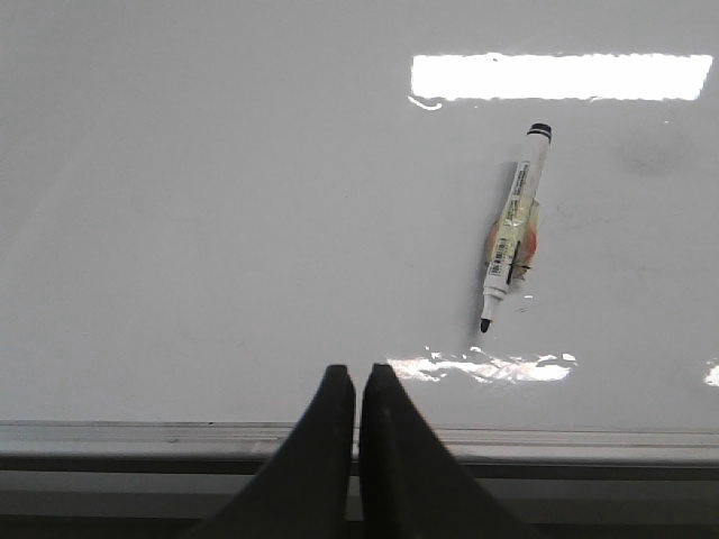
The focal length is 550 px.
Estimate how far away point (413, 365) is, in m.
0.333
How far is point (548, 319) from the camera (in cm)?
34.2
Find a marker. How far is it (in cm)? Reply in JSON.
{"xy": [515, 219], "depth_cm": 33.5}
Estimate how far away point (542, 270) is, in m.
0.351
